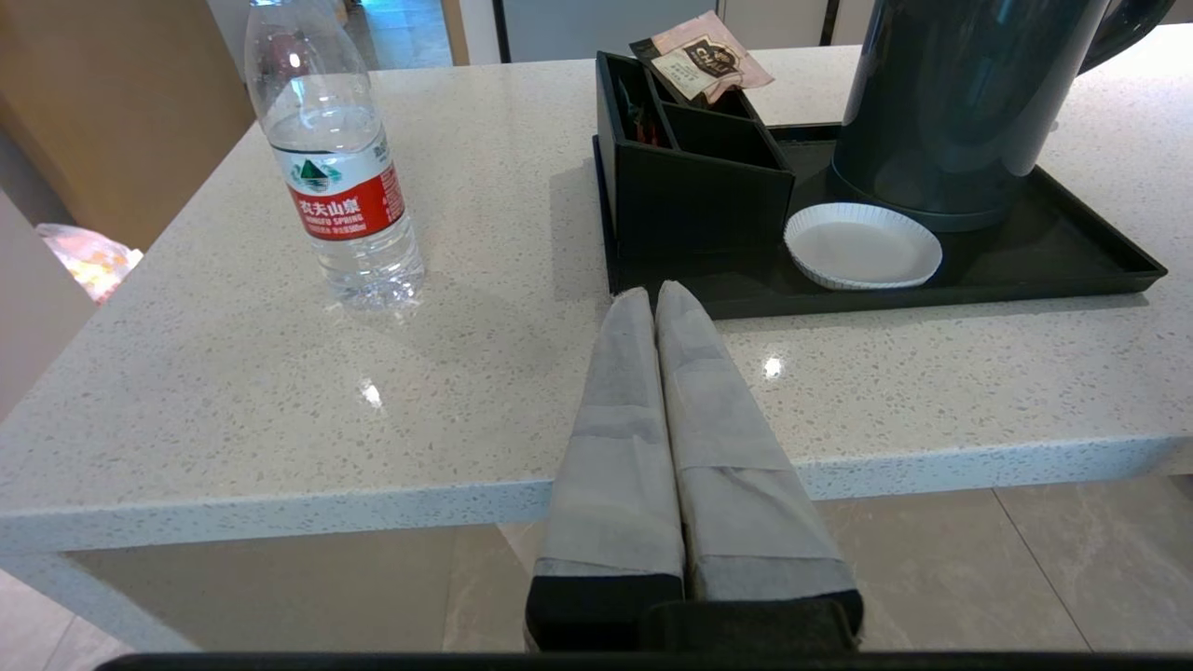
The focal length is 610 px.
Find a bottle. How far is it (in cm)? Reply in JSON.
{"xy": [304, 66], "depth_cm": 30.6}
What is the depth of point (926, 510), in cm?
126.5
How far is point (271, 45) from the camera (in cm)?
29.9
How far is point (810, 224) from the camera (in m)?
0.458
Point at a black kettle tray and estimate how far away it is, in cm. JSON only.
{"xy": [1054, 254], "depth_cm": 42.9}
